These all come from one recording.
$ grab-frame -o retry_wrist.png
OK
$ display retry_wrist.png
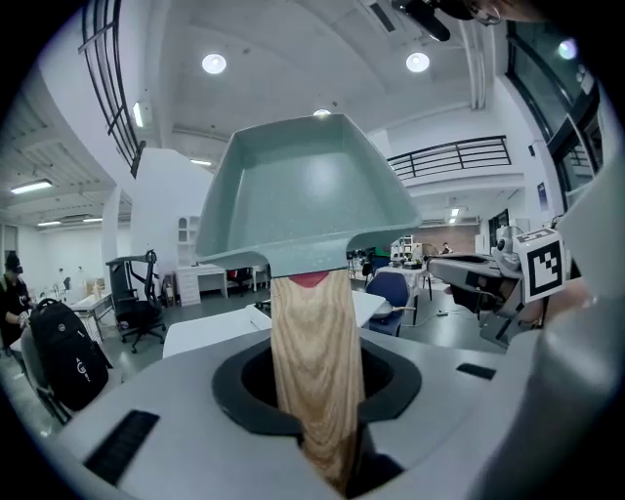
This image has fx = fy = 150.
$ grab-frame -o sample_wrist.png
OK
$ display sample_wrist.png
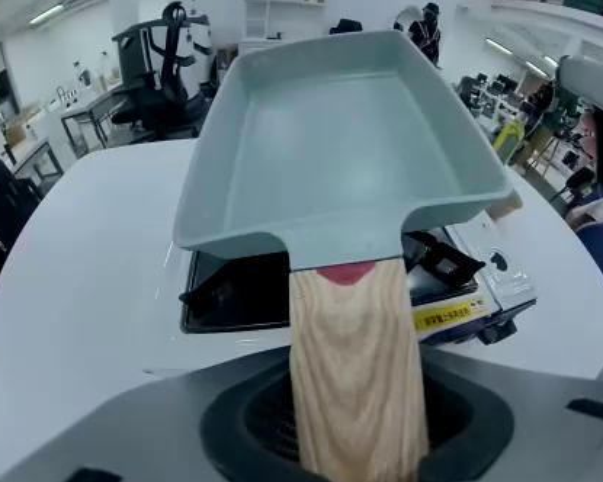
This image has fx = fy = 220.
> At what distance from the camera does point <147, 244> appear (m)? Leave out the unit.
0.27
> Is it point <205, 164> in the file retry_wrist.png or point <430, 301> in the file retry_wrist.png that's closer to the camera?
point <430, 301> in the file retry_wrist.png
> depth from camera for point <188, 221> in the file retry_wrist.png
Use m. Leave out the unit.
2.61
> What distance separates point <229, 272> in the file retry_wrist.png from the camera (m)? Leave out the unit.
3.18
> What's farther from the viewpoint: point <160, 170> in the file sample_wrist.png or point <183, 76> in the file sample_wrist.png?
point <183, 76> in the file sample_wrist.png
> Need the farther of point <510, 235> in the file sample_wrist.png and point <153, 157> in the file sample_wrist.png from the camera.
point <153, 157> in the file sample_wrist.png
